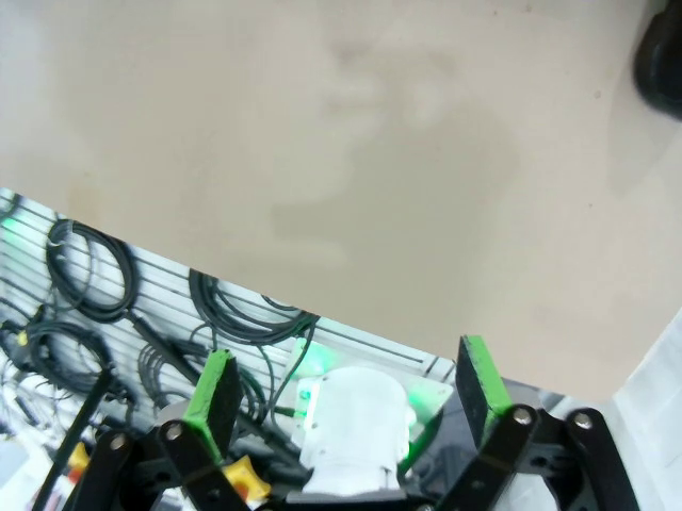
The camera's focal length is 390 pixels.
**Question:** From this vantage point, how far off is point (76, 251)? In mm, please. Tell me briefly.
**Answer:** Point (76, 251) lies at roughly 498 mm from the camera.

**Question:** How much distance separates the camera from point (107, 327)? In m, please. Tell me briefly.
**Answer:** In this image, the depth of point (107, 327) is roughly 0.561 m.

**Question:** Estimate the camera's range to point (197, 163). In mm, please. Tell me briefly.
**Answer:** Along the camera's viewing axis, point (197, 163) is 280 mm out.

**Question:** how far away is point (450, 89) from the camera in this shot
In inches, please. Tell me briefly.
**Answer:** Along the camera's viewing axis, point (450, 89) is 9.4 in out.

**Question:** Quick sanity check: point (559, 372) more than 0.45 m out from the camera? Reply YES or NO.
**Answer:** NO.

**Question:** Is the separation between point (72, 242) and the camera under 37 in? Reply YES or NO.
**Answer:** YES.

